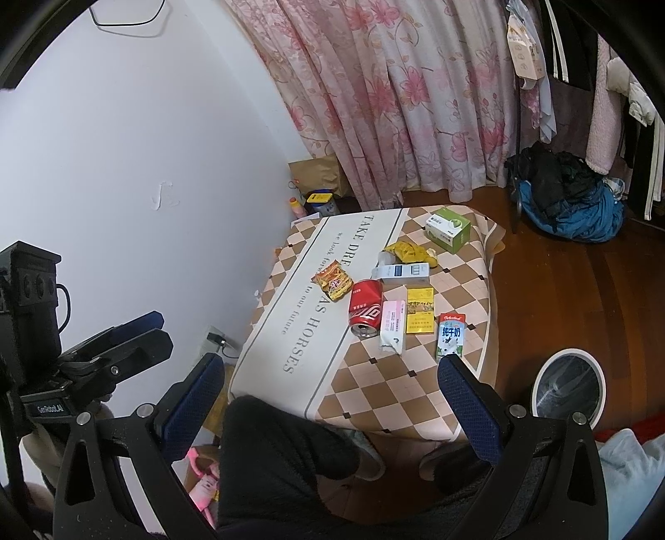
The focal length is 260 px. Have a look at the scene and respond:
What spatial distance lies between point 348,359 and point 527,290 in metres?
0.82

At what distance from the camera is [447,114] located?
0.84m

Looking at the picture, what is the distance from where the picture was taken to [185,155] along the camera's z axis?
30.95 inches

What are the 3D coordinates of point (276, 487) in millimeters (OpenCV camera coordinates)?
(-95, 356, 333)

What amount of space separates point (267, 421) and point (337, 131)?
3.466ft

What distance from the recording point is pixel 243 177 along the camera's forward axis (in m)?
1.08

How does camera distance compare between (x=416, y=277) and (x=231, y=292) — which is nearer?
(x=416, y=277)

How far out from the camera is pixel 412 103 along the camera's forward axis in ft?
2.95

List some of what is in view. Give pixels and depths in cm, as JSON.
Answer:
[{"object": "white-blue box", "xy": [402, 272], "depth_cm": 53.7}, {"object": "snack bag", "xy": [333, 283], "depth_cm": 60.9}, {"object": "yellow box", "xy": [420, 310], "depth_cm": 49.3}, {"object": "pink-white pack", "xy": [392, 326], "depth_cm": 47.4}, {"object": "yellow wrapper", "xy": [405, 250], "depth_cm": 52.9}, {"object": "green tissue box", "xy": [448, 224], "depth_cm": 52.3}]

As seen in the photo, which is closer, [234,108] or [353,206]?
[234,108]

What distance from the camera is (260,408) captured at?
48.1 cm

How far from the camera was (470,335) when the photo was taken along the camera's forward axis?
0.43 m

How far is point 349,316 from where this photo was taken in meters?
0.52

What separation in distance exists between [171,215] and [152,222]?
0.09 metres

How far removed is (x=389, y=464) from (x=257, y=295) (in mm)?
886

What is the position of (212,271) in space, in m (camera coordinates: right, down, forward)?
(-0.477, -0.042, 0.957)

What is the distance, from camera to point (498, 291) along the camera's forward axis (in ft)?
2.85
